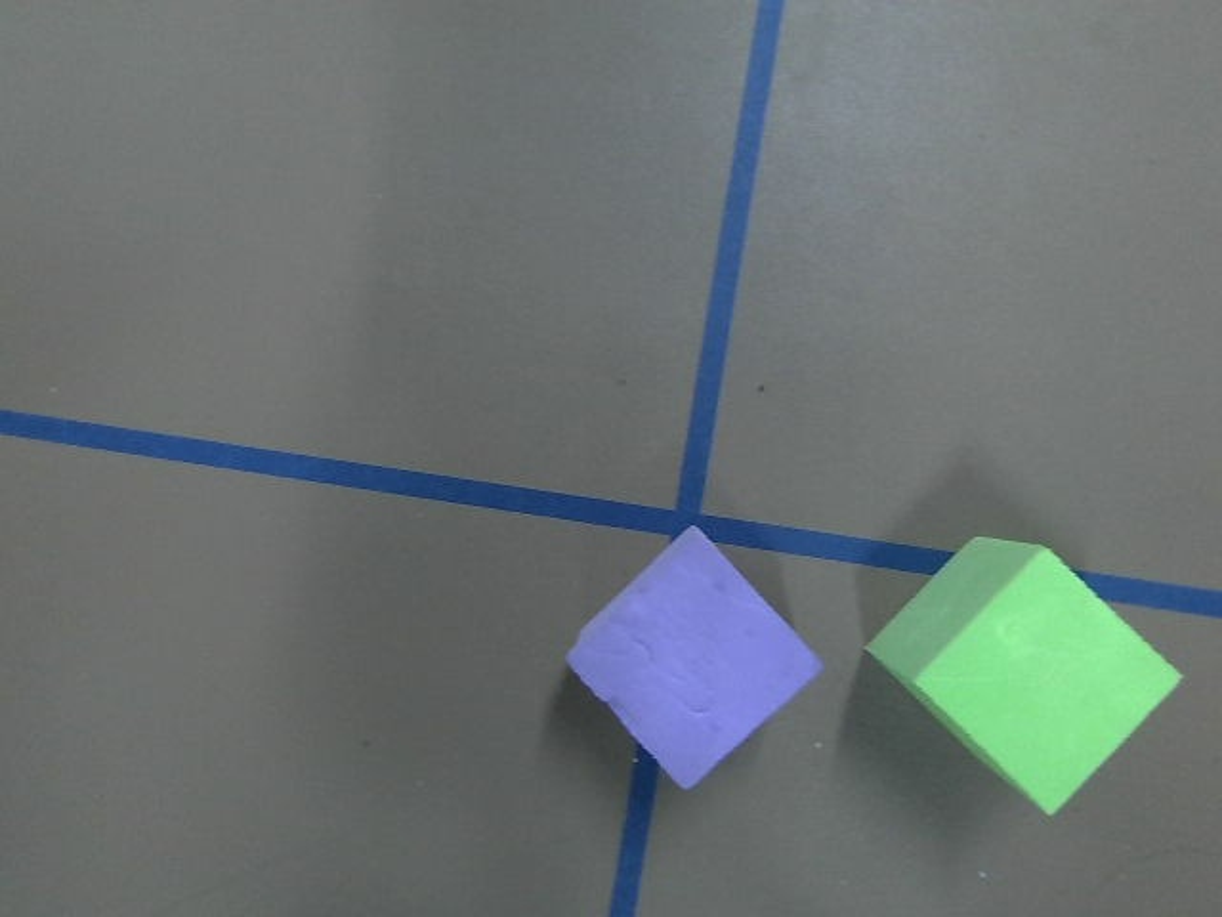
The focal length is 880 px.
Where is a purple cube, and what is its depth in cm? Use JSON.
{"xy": [690, 654], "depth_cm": 28.5}
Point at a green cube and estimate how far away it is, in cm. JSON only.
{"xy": [1007, 644], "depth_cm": 27.7}
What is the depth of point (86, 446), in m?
0.35
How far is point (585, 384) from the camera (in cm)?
34.7
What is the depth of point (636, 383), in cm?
34.6
